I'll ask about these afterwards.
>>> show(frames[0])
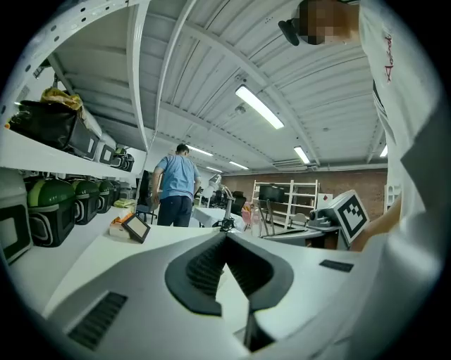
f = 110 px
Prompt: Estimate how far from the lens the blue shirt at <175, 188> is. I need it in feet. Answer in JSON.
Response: {"answer_ft": 3.6}

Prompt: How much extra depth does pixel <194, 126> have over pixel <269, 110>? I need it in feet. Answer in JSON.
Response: {"answer_ft": 5.1}

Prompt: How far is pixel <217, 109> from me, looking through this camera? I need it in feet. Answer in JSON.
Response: {"answer_ft": 7.3}

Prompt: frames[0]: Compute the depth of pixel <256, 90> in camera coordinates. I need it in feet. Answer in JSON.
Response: {"answer_ft": 5.0}

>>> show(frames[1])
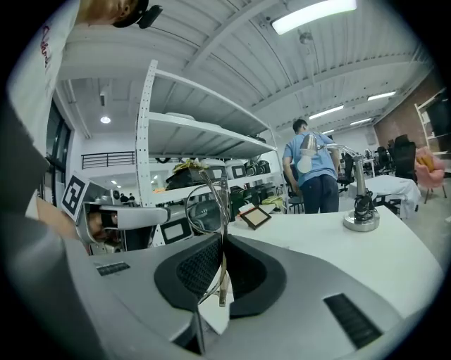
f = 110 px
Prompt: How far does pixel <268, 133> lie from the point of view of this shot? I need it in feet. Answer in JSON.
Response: {"answer_ft": 13.8}

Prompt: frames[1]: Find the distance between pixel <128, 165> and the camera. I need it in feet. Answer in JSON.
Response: {"answer_ft": 14.2}

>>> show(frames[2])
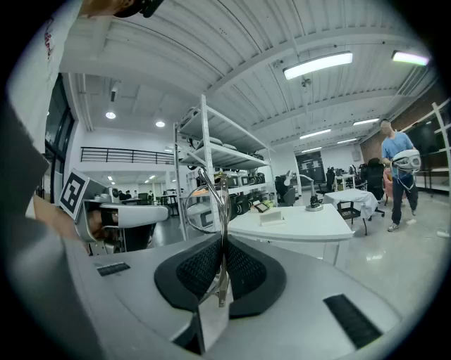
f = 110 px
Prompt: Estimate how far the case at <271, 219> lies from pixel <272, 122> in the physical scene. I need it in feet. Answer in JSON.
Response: {"answer_ft": 9.9}

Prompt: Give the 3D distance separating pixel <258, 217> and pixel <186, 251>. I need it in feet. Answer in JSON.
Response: {"answer_ft": 2.9}

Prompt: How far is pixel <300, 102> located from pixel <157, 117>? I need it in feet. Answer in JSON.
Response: {"answer_ft": 15.2}

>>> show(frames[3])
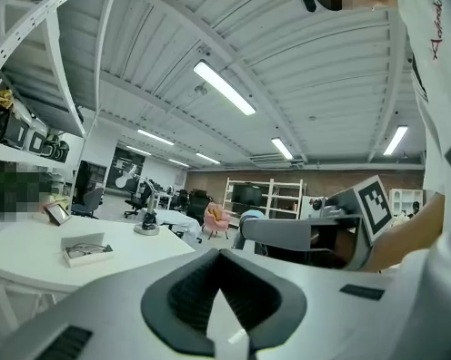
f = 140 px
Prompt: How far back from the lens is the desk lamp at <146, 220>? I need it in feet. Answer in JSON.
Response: {"answer_ft": 2.2}

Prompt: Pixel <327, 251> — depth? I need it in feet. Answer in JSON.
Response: {"answer_ft": 0.4}

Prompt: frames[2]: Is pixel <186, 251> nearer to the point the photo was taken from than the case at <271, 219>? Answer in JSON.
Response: {"answer": true}

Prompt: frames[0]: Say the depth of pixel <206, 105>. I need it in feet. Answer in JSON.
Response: {"answer_ft": 7.1}

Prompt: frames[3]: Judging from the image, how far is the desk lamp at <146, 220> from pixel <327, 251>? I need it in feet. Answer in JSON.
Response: {"answer_ft": 2.6}

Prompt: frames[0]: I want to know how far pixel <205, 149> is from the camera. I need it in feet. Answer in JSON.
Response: {"answer_ft": 15.0}

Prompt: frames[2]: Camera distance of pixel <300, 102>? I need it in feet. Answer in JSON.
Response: {"answer_ft": 6.6}

